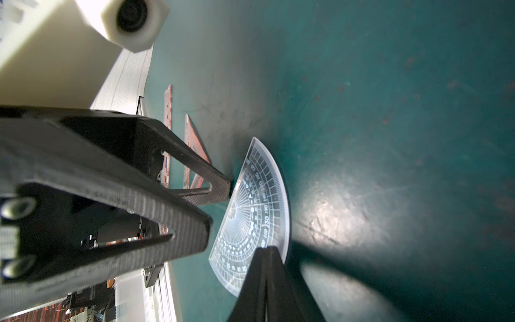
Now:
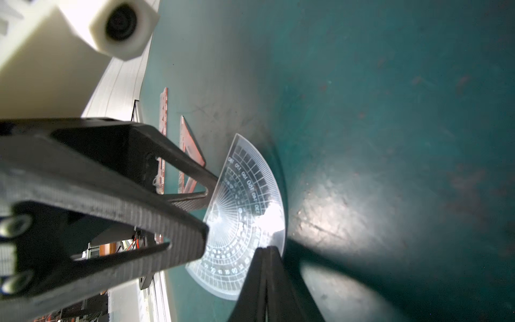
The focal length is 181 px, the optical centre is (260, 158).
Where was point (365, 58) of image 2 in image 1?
[389, 59]
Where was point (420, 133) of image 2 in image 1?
[456, 145]
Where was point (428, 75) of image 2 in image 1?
[466, 80]
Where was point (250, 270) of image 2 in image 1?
on the gripper
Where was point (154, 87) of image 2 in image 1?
[158, 87]
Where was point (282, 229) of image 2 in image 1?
moved
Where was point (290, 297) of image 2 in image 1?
on the gripper
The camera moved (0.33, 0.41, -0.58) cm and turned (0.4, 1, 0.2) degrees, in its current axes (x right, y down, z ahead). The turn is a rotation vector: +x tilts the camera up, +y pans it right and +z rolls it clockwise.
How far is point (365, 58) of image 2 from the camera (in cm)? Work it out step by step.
Match in image 1: (389, 59)
Lens distortion: small, but non-square pixels can throw off triangulation
Depth by eye ≈ 7.1 cm
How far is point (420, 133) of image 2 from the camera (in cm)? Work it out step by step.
Match in image 1: (456, 145)
Lens distortion: small
Without the rotation = (456, 145) rotated by (-0.4, -1, -0.2) degrees = (449, 146)
Parallax in x = 449 - 420 = 29 px
Pixels from centre = 449 - 260 = 189 px
Depth = (focal length · move right - pixels from centre · move ahead) / parallax = (181 · 0.33 - 189 · (-0.58)) / 29 = (59.73 - (-109.62)) / 29 = 169.35 / 29 = 5.8 cm
